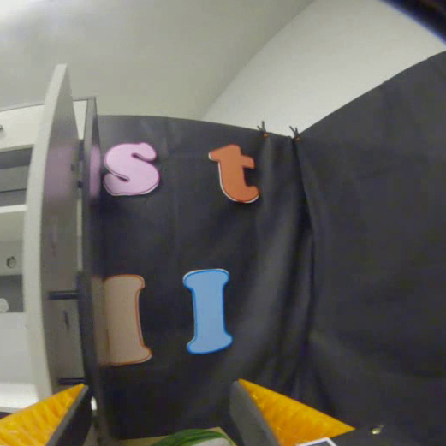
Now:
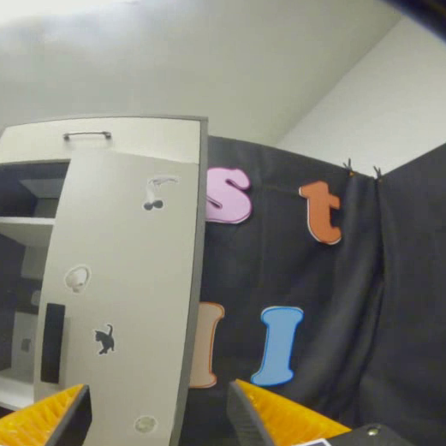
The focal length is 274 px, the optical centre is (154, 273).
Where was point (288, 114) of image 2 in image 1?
[207, 90]
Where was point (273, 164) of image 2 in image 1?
[181, 134]
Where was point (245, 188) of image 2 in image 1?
[151, 160]
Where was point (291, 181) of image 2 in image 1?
[200, 147]
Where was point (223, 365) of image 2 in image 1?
[154, 336]
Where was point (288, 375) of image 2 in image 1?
[226, 339]
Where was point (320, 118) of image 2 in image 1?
[238, 88]
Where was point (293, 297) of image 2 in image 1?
[215, 259]
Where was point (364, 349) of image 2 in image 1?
[304, 305]
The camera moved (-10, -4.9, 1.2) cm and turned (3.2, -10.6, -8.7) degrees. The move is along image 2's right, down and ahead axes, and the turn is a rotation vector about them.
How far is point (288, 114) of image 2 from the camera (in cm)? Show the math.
Match in image 1: (207, 90)
Lens distortion: too large to triangulate
Depth by eye ~ 172.4 cm
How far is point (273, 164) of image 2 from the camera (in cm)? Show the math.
Match in image 1: (181, 134)
Lens distortion: too large to triangulate
Depth by eye ~ 90.6 cm
